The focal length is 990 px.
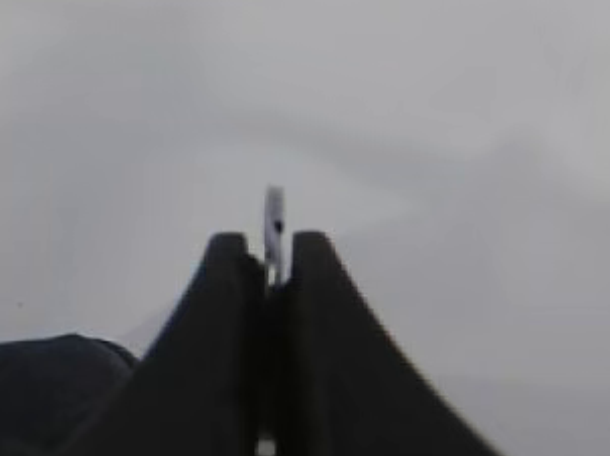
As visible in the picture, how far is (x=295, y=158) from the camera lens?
351 mm

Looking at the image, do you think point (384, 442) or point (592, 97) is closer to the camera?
point (384, 442)

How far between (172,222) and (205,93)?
0.058 m

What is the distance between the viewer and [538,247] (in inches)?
12.29

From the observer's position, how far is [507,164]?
1.082ft

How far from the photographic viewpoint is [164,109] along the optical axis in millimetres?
377

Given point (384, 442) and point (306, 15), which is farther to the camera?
point (306, 15)

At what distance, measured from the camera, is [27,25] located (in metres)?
0.421

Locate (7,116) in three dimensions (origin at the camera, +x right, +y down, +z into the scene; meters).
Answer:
(-0.120, -0.045, 0.394)

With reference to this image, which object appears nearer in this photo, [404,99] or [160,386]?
[160,386]

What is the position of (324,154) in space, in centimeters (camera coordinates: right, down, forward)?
(0.7, -2.6, 34.9)

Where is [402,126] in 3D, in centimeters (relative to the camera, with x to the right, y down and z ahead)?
(3.5, -3.6, 34.8)

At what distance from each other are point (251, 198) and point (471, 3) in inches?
4.47

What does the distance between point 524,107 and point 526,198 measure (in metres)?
0.037

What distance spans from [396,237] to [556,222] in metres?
0.050

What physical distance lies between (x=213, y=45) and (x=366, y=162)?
3.52 inches

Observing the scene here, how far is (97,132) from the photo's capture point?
379 mm

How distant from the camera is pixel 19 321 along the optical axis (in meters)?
0.341

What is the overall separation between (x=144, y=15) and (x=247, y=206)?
0.113m

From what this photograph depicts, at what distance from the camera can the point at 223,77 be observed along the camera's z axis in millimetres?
379

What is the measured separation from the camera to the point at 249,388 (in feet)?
0.308
